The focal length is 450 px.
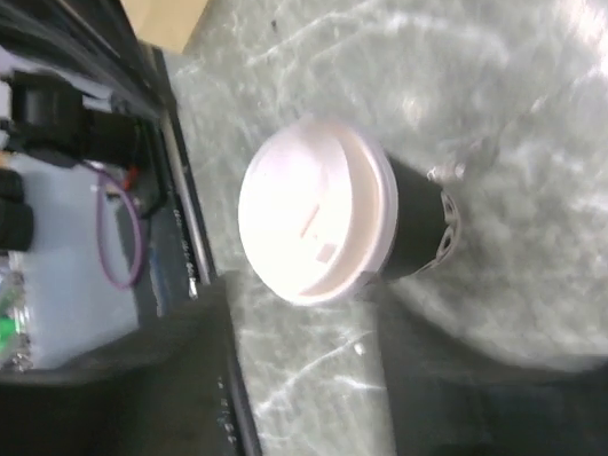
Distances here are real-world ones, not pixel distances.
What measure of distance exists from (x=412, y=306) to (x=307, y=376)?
11.2 cm

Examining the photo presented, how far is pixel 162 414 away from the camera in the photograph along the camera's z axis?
7.5 centimetres

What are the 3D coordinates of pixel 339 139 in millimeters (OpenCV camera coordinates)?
(15, -38, 194)

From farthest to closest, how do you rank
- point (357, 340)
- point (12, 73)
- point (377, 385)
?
point (12, 73) > point (357, 340) > point (377, 385)

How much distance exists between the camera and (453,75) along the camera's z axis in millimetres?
284

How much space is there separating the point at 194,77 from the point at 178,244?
0.601ft

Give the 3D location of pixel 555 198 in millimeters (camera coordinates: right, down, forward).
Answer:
(137, -16, 239)

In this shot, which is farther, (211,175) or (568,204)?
(211,175)

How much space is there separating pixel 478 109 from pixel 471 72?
2.5cm

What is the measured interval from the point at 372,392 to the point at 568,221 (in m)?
0.169

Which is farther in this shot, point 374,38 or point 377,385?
point 374,38

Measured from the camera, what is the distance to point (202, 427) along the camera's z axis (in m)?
0.100

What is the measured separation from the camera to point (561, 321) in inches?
9.21

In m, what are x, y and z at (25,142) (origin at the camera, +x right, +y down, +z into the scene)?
(-0.276, -0.085, 0.450)

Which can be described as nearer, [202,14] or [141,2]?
[141,2]

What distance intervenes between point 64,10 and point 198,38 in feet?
1.227

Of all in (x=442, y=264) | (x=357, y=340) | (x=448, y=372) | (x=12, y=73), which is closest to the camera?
(x=448, y=372)

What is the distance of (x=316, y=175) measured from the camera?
0.651 ft

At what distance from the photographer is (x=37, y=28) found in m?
0.147

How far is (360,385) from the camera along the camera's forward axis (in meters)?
0.320

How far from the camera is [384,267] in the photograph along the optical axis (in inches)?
7.89

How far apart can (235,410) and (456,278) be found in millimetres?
251

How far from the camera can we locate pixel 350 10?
0.345 meters
